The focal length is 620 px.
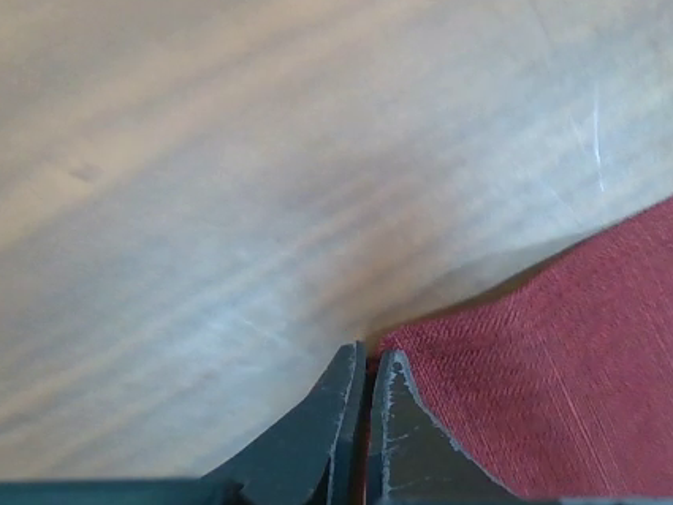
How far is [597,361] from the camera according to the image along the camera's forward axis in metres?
0.156

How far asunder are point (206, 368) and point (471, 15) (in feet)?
0.378

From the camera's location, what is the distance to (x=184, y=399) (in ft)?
0.556

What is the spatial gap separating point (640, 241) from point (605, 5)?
0.062m

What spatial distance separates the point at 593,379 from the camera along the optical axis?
0.157 m

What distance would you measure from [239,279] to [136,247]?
28 mm

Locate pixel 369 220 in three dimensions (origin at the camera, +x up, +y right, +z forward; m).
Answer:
(0.008, 0.009, 0.162)

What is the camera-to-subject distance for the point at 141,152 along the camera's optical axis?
6.59 inches

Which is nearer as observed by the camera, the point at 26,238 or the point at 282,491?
the point at 282,491

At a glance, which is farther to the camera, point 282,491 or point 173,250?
point 173,250

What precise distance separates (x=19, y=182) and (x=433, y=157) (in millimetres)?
109

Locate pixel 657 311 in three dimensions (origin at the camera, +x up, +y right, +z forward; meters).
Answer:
(-0.015, 0.085, 0.154)

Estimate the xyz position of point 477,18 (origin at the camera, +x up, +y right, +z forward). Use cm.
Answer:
(6.0, 3.6, 15.6)

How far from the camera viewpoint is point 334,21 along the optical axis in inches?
6.31

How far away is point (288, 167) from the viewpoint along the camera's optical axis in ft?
0.535

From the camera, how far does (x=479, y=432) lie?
16.0cm

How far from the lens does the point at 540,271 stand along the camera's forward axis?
15.7 centimetres

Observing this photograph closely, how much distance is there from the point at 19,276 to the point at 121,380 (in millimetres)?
38

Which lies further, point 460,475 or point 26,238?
point 26,238

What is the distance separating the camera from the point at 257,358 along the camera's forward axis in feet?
0.547
